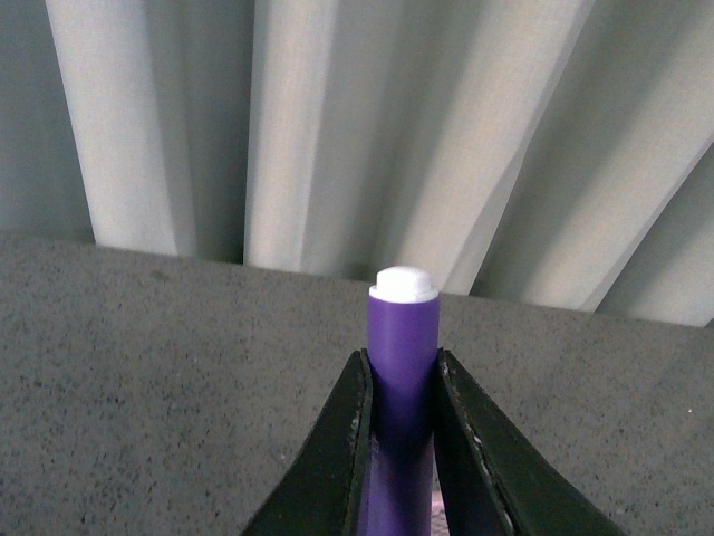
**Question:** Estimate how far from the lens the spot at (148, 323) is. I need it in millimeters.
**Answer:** Approx. 293 millimeters.

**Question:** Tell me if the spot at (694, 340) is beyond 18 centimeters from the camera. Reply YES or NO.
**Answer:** YES.

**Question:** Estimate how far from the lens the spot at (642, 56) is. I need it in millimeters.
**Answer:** Approx. 305 millimeters.

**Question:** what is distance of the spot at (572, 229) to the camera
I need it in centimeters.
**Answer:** Approx. 37.3 centimeters.

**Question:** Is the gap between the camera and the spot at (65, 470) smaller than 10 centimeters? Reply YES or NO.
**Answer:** NO.

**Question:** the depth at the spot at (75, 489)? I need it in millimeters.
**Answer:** Approx. 201 millimeters.

